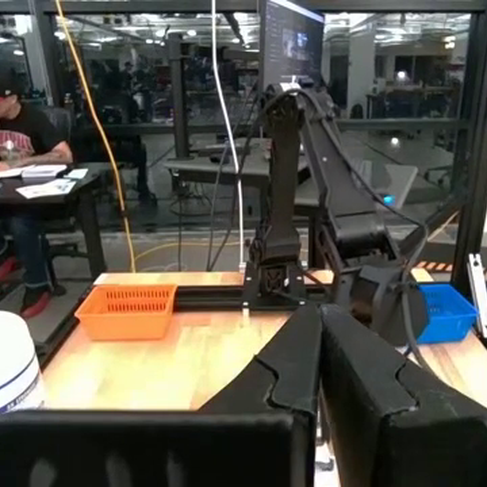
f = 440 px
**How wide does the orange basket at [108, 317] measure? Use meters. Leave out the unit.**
0.158

